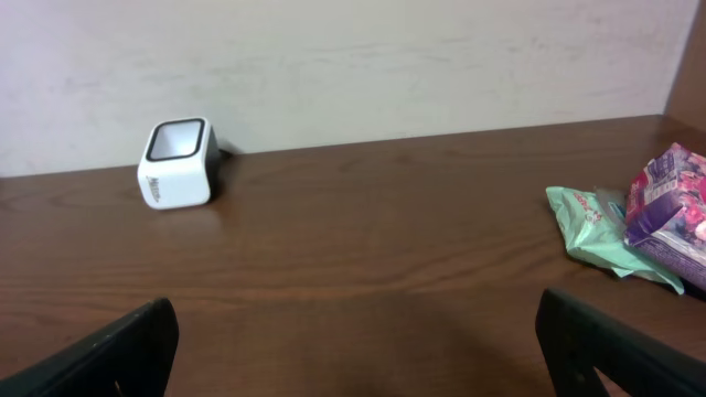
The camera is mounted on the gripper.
how far sideways is the purple foil packet at x=665, y=218 from the tool tip
In centimeters, please.
Answer:
24.4 cm to the right, approximately.
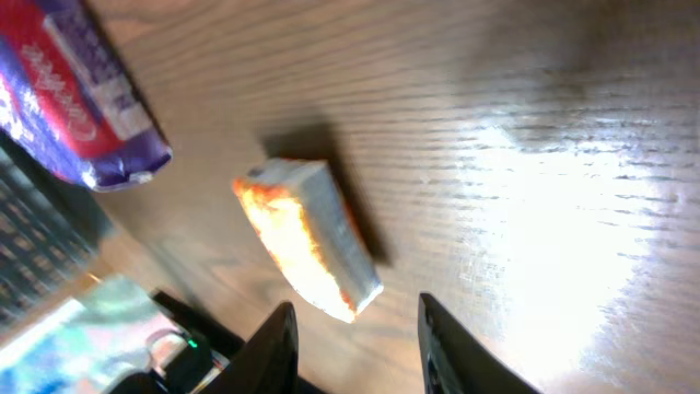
how far sideways is the purple foil packet from the tool tip
In centimeters, please.
Answer:
15.8 cm to the left, approximately.
